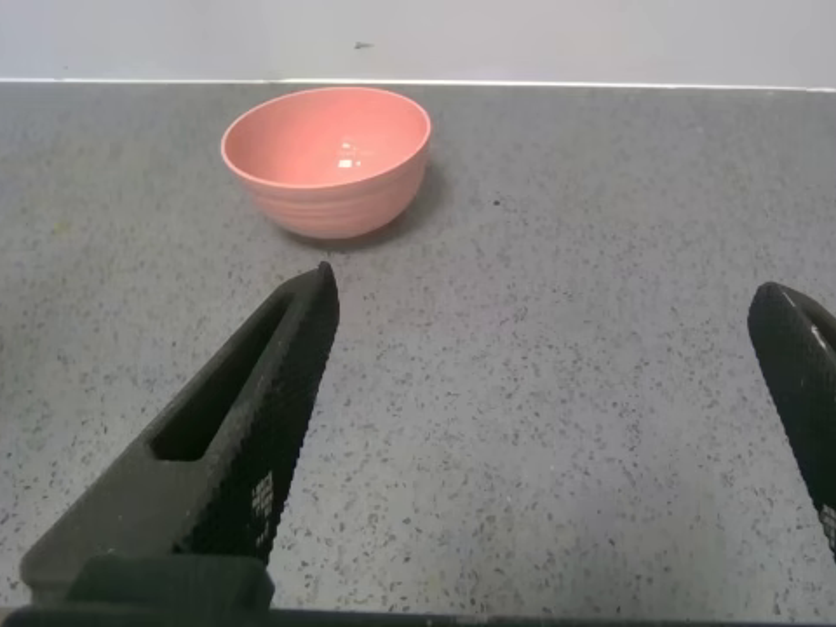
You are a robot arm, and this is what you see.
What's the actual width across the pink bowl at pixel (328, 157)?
Maybe 13.4 cm.
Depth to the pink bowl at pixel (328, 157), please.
That's 45.2 cm.
